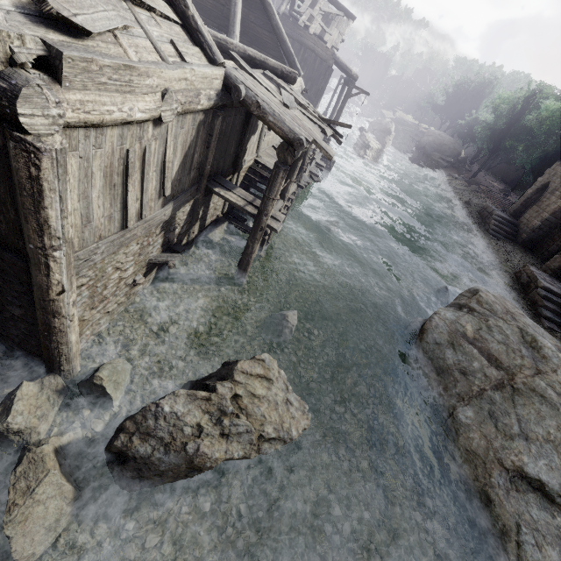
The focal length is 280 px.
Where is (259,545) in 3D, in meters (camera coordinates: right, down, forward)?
(-0.42, 5.17, 5.47)

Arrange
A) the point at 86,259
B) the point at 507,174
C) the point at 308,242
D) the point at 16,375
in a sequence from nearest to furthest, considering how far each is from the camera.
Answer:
1. the point at 86,259
2. the point at 16,375
3. the point at 308,242
4. the point at 507,174

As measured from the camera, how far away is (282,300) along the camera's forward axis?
10.6m

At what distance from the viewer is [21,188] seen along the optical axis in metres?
3.47

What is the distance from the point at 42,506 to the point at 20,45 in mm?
6224

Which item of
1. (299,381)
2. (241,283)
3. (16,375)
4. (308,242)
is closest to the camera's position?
(16,375)

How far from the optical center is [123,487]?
5008 millimetres

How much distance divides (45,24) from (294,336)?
8629mm

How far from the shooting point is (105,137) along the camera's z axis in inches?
171

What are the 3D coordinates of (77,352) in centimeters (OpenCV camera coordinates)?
(-415, 148, 573)

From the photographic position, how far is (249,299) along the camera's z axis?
9.89 meters

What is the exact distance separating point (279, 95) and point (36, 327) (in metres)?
8.05

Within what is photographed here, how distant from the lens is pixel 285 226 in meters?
14.3

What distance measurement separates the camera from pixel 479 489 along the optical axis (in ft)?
24.2

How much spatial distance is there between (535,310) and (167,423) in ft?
69.3

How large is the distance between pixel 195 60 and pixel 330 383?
9.03 metres

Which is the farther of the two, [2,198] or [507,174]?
[507,174]

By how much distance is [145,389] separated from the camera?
6.48 metres

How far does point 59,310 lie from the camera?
15.4 ft

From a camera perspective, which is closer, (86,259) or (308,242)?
(86,259)

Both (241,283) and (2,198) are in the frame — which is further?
(241,283)

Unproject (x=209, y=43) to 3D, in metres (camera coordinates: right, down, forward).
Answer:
(-1.57, -5.27, 6.24)

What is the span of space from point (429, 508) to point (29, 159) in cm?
1076
